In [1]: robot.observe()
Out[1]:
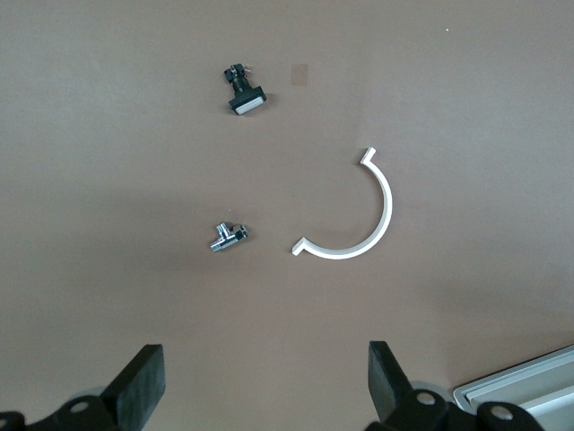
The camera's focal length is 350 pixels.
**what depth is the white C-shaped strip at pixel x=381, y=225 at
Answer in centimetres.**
51.6

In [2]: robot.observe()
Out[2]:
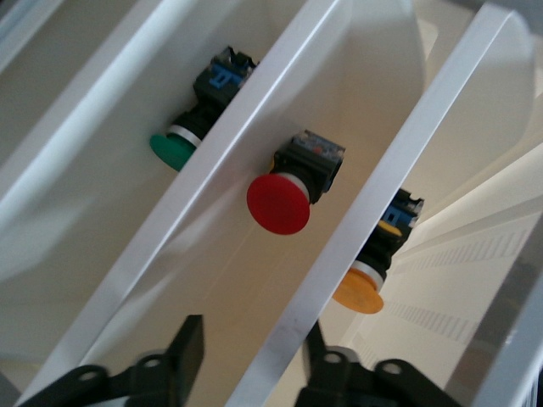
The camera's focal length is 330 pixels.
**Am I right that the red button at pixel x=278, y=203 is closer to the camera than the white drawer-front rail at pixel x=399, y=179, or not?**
no

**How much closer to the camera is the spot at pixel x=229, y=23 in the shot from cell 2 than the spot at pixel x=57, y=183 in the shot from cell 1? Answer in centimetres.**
32.8

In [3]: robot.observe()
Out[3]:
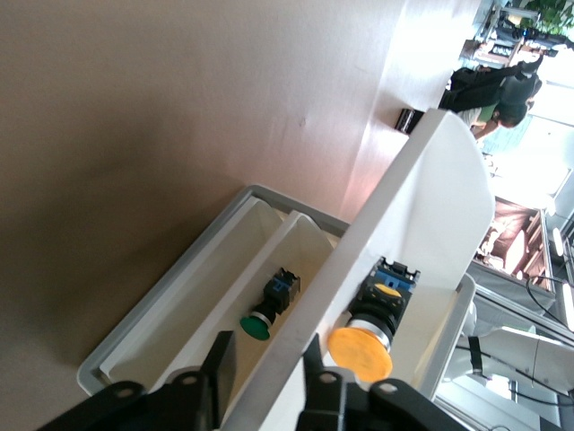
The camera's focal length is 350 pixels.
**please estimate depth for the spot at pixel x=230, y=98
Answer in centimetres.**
35.7

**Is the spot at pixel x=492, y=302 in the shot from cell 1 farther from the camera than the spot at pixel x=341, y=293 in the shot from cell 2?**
yes

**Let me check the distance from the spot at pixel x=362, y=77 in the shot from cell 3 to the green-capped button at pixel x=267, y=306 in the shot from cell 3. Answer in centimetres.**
44.7

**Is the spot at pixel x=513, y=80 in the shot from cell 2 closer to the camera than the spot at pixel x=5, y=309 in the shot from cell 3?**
yes

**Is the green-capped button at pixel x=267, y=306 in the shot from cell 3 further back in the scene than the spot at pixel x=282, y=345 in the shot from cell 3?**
yes

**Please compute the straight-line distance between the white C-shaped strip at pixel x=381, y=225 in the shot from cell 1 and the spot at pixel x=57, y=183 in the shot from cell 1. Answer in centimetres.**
49.7

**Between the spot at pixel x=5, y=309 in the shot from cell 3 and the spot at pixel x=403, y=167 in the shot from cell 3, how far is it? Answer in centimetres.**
28.9

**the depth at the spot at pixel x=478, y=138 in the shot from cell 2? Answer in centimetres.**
21.6

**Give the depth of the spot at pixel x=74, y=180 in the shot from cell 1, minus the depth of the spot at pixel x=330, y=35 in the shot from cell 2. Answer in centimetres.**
36.7

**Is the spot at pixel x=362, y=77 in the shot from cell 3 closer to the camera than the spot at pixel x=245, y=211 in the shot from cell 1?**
no

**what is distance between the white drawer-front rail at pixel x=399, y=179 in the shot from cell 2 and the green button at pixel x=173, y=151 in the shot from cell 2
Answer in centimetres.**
13.7

